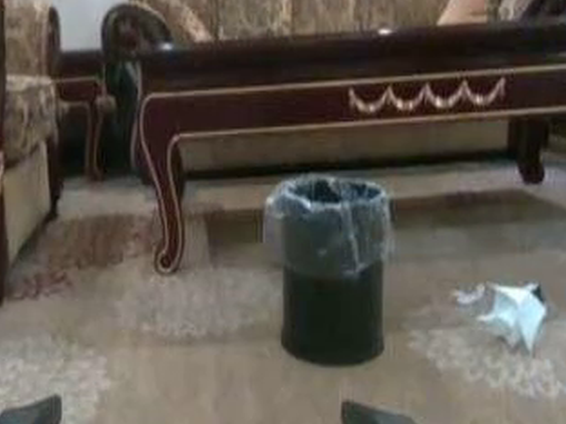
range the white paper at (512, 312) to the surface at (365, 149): 161.2 cm.
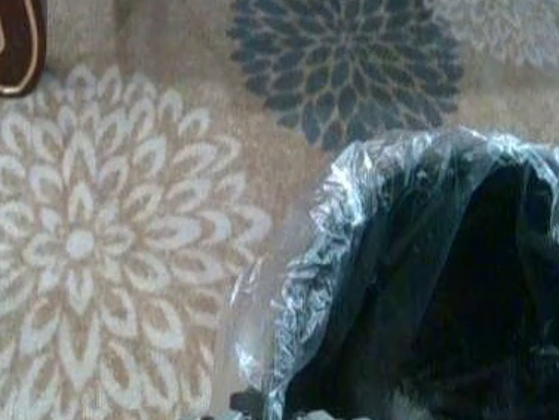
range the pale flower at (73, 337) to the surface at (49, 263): 7.5 cm.
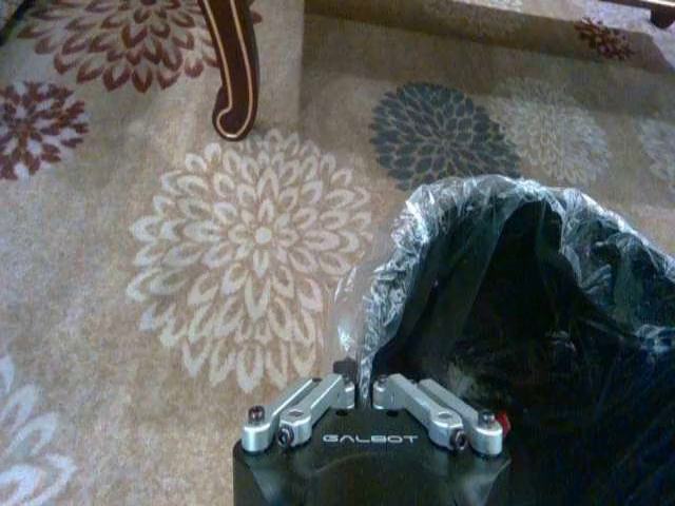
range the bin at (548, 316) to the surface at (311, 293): 39.5 cm.
